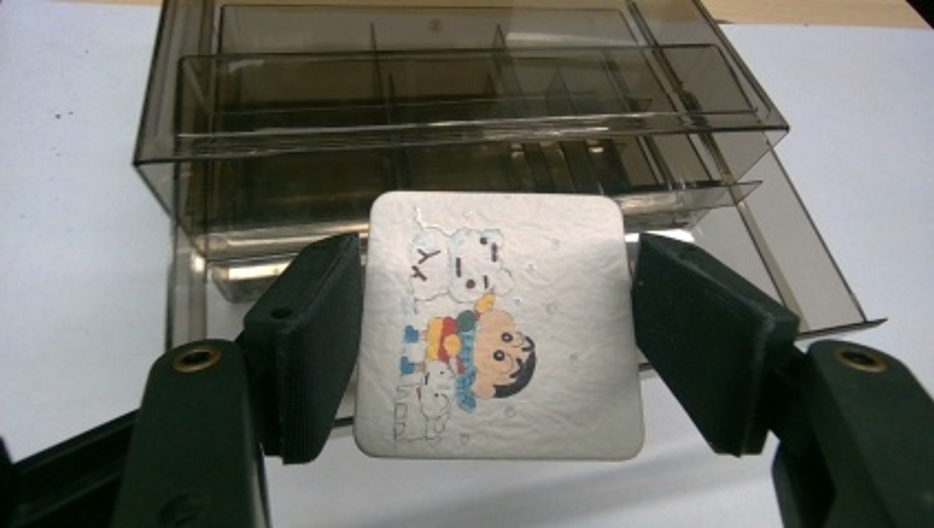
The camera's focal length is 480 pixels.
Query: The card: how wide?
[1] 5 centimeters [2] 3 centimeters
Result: [1]
